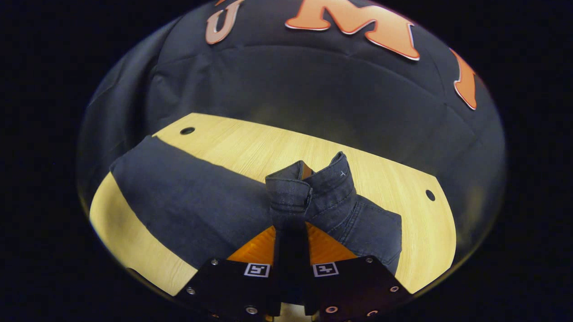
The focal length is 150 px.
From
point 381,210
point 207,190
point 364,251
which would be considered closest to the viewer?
point 364,251

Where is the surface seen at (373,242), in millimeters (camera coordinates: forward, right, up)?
(145, 121, -129)

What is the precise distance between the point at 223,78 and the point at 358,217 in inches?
22.56

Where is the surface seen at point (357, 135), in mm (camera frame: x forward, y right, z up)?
(406, 219, 90)

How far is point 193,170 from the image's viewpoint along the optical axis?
27.3 centimetres

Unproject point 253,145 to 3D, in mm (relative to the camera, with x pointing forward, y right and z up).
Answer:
(390, -89, 48)

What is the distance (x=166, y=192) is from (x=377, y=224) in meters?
0.383

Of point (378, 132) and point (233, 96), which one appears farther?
point (233, 96)

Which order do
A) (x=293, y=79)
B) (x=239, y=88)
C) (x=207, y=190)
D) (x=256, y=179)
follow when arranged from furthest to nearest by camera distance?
1. (x=239, y=88)
2. (x=293, y=79)
3. (x=256, y=179)
4. (x=207, y=190)

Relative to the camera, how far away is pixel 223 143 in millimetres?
382

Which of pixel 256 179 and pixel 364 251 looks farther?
pixel 256 179

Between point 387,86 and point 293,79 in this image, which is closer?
point 387,86

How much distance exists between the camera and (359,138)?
0.409 m

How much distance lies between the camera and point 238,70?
36.2 centimetres

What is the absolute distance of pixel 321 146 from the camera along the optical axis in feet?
1.390

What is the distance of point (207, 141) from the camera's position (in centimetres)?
38.3

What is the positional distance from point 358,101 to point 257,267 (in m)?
0.426

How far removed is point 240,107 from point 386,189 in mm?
539

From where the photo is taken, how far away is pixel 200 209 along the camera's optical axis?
19.6 cm

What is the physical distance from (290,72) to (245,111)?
220mm

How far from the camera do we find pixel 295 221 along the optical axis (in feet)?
0.400

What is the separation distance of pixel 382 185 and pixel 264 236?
33.9 centimetres

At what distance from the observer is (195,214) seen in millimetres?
185
